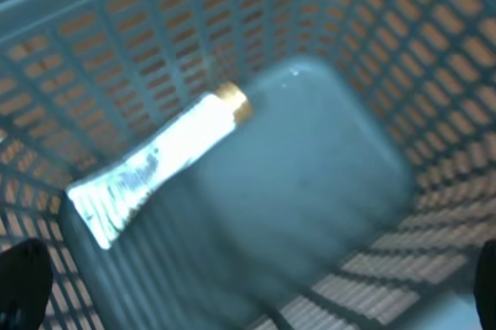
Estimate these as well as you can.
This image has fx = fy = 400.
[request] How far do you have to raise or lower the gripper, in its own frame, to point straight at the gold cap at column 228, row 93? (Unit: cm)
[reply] For the arm to point straight at the gold cap at column 228, row 93, its up/down shift in gripper coordinates is 9.7 cm down.
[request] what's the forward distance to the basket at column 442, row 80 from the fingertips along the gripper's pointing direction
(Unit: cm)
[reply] Moving straight along its axis, the tool tip reaches the level of the basket at column 442, row 80 after 26.4 cm.
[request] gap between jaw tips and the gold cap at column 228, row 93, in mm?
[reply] The separation between the fingertips and the gold cap at column 228, row 93 measures 356 mm.
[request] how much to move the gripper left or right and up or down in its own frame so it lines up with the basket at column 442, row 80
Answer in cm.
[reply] The in-plane displacement from the gripper axis to the basket at column 442, row 80 amounts to 16.3 cm to the right and 5.2 cm down.
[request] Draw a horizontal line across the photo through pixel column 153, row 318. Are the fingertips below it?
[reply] No.
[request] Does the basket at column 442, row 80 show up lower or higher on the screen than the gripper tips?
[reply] The basket at column 442, row 80 is higher in the shot.
